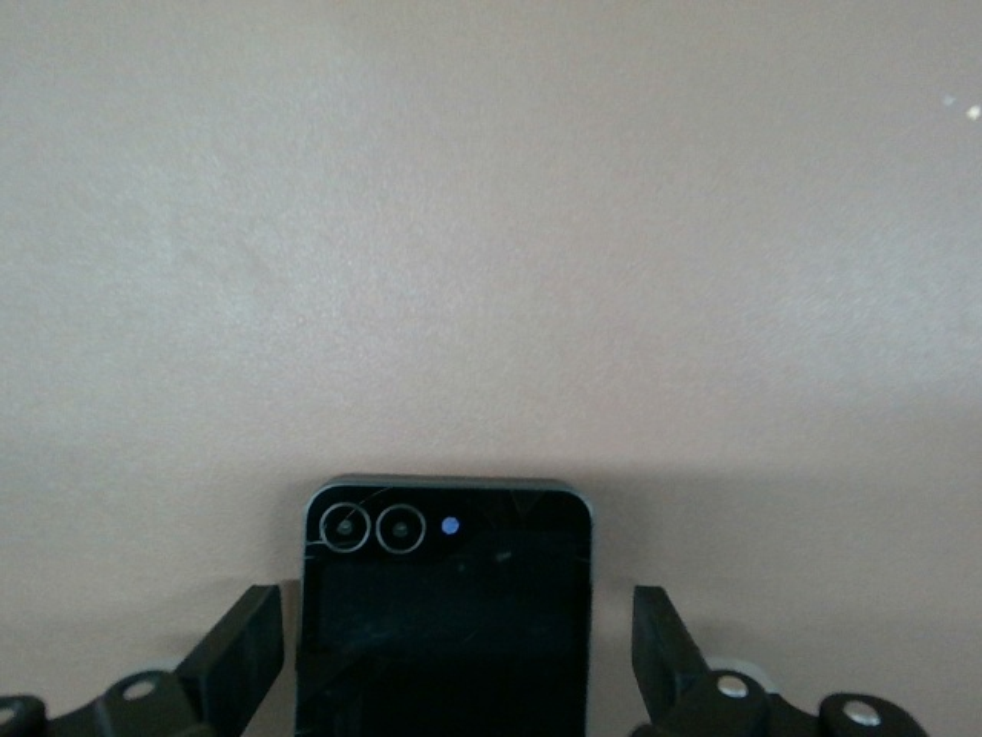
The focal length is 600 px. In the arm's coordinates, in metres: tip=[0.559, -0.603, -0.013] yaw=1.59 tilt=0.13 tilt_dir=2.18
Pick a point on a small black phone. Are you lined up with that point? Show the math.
Small black phone: at (447, 630)
Going straight down, the gripper lands at: (458, 600)
Gap right in the picture ≈ -0.003 m
Gap up in the picture ≈ 0.002 m
Picture right, in the arm's axes = (cos(yaw), sin(yaw)) = (cos(1.59), sin(1.59)) = (-0.019, 1.000)
Picture up, in the arm's axes = (-sin(yaw), cos(yaw)) = (-1.000, -0.019)
Move = gap right × picture right + gap up × picture up = -0.003 × (-0.019, 1.000) + 0.002 × (-1.000, -0.019) = (-0.002, -0.003) m
Goal = tip + move = (0.559, -0.603) + (-0.002, -0.003) = (0.557, -0.606) m
Length of the move = √((-0.002)² + (-0.003)²) = 0.004 m
Lined up (within 0.02 m)? 0.004 < 0.02, so yes
